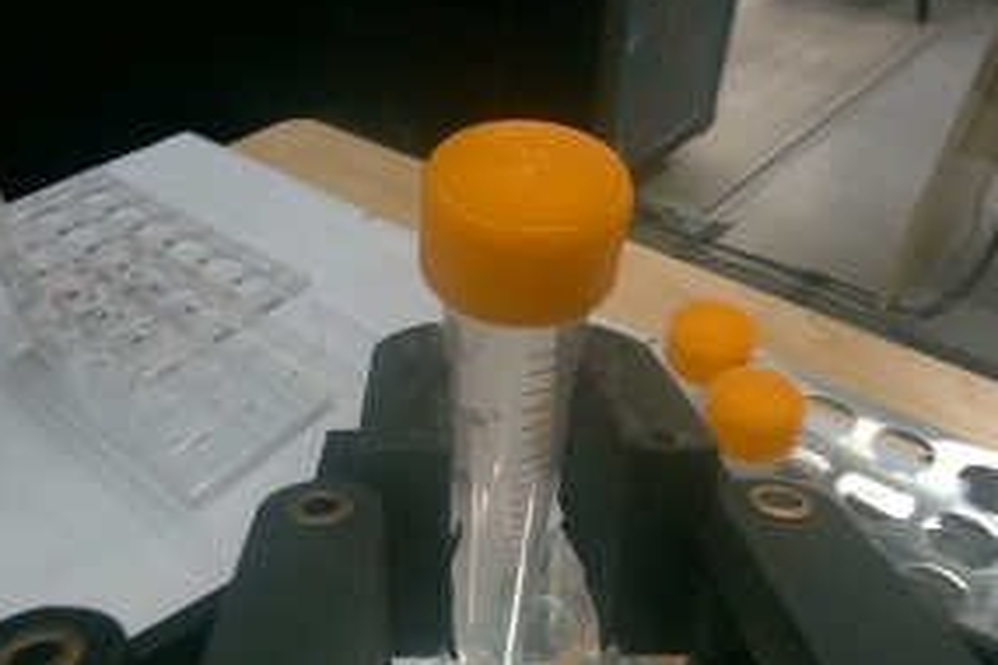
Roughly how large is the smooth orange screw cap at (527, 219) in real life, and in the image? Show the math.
Actual size ≈ 2.0 cm
Endpoints: (527, 120), (527, 327)
Apparent size = 327 − 120 = 207 px
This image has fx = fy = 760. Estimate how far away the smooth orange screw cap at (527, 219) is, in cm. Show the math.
Depth = focal length × actual size / apparent size = 760 × 2.0 / 207 = 7.3 cm
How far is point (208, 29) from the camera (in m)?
1.01
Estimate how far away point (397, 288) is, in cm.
42.2
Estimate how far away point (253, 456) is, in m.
0.33
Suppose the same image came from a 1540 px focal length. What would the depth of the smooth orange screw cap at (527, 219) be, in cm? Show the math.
Depth = focal length × actual size / apparent size = 1540 × 2.0 / 207 = 14.9 cm
